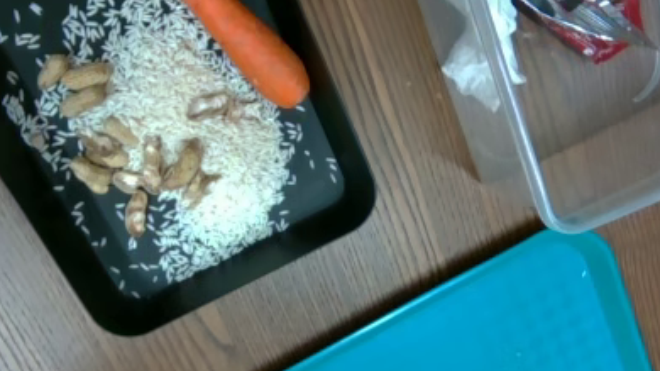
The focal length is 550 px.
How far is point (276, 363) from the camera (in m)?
0.393
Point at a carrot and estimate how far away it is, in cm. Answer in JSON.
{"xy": [263, 56], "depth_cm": 31.0}
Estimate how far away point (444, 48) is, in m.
0.344
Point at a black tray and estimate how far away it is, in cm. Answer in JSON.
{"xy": [134, 302], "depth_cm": 36.0}
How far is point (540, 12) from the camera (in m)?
0.322
